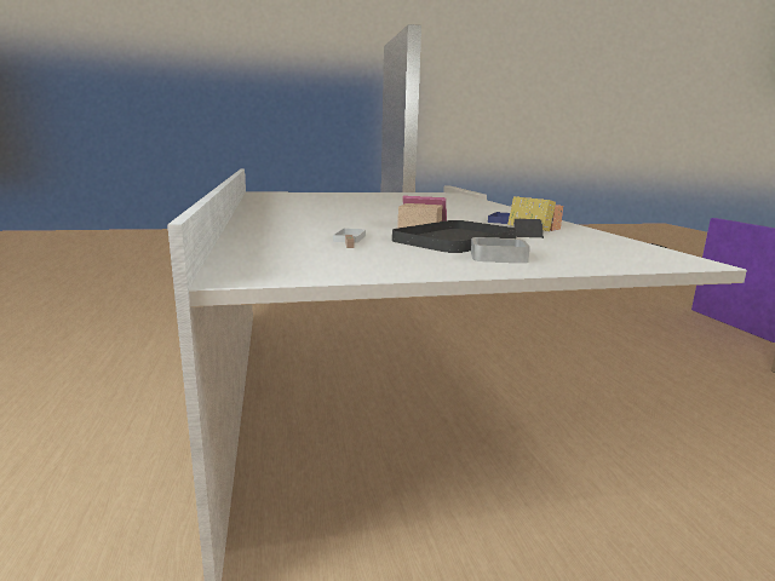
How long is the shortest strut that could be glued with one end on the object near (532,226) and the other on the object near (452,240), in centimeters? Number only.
1.8
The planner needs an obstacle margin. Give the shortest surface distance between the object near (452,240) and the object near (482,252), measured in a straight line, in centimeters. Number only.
1.1
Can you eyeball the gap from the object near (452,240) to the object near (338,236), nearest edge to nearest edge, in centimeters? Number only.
7.7
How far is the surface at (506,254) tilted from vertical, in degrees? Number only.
0
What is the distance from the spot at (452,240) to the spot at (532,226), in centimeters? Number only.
26.8
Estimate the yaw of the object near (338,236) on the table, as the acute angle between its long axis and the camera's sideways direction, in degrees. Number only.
82
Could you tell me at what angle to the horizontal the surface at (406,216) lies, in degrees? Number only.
90
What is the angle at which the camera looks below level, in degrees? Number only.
16
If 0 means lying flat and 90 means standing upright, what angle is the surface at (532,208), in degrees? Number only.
78
